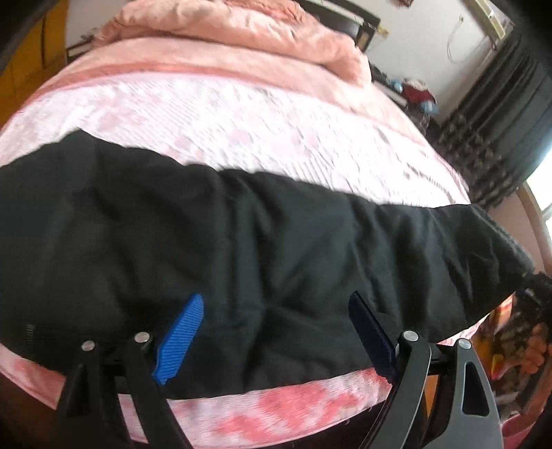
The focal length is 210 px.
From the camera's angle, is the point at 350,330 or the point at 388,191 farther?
the point at 388,191

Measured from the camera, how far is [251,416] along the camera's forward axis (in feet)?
0.386

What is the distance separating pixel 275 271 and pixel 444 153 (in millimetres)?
2846

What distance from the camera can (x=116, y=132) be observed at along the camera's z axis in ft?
0.648

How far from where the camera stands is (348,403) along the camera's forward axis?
14.1 centimetres

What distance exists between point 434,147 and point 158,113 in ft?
9.546

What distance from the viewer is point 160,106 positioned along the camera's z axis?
24.5 centimetres

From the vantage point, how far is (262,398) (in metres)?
0.129

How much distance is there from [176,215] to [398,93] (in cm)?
208.9

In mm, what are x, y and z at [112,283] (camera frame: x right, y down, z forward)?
(-119, 35, 118)

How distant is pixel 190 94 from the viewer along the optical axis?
0.280 metres

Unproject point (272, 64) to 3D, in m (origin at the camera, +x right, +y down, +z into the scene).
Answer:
(-0.012, -0.535, 0.506)

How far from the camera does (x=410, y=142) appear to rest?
1.717 feet

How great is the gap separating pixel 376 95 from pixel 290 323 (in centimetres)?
106.0

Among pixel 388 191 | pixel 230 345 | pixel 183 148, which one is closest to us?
pixel 230 345

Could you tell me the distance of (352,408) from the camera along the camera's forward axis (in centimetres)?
13.8

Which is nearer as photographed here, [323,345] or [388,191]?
[323,345]

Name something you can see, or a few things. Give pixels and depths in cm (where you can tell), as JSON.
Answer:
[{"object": "pink-and-white patterned sheet", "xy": [241, 124], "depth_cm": 27.5}, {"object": "rumpled pink quilt", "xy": [248, 31]}]
